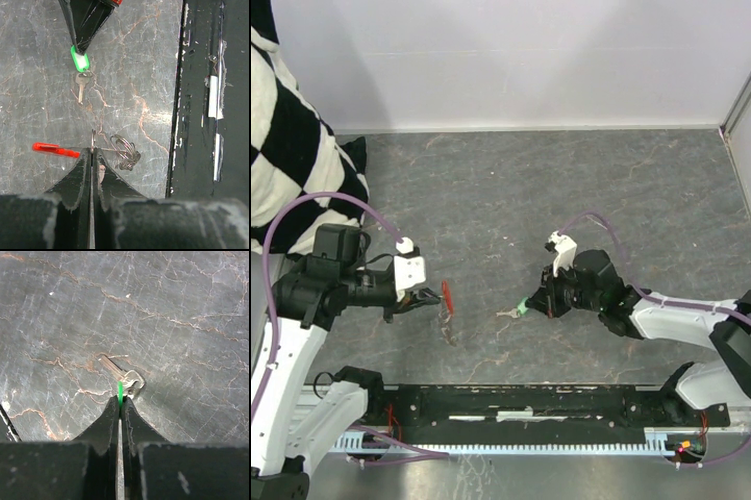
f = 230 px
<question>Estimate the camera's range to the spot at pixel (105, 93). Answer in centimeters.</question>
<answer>37.7</answer>
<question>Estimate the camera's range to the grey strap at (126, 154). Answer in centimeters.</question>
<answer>35.8</answer>
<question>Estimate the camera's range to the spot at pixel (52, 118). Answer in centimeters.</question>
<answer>36.4</answer>
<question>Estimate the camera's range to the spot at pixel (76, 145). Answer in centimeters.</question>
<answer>35.7</answer>
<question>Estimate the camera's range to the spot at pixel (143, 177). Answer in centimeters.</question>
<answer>35.2</answer>
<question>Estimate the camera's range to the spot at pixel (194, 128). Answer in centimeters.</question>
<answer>37.0</answer>
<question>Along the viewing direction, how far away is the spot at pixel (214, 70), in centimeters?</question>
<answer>39.1</answer>
